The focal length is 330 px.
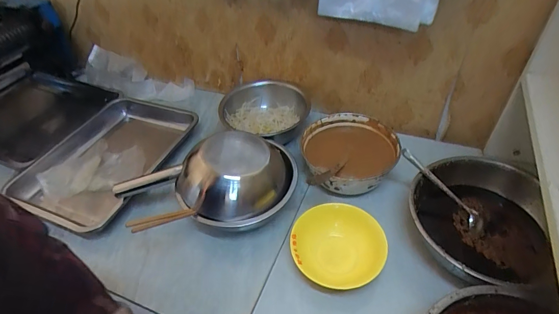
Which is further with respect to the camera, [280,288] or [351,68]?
[351,68]

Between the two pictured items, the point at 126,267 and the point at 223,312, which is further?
the point at 126,267

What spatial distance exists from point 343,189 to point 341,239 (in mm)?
108

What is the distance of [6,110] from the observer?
1.188 m

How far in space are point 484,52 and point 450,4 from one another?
0.124 m

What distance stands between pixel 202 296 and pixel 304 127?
0.408 metres

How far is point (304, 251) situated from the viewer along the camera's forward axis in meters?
0.598

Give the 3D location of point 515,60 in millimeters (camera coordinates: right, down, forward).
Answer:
(455, -185, 634)

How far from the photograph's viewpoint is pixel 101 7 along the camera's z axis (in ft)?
2.952

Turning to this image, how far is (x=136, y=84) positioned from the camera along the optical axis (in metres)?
1.043

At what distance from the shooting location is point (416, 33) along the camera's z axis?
633mm

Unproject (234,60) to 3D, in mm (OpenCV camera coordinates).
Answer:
(-118, -251, 859)

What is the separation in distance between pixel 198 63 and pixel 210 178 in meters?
0.444

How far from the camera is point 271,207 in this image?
0.594m

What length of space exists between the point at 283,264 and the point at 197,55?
59.6 centimetres

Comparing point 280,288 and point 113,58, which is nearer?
point 280,288

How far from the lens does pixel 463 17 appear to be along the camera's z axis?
0.603 m

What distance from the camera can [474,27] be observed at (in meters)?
0.616

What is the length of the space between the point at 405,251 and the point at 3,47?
1.181 meters

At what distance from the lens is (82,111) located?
1085 mm

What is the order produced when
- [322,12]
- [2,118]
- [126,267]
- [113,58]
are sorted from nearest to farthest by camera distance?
[126,267] < [322,12] < [113,58] < [2,118]

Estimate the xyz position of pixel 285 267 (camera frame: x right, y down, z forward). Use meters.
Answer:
(0.011, 0.198, 0.592)

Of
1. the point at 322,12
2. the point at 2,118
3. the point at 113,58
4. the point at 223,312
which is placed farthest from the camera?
the point at 2,118
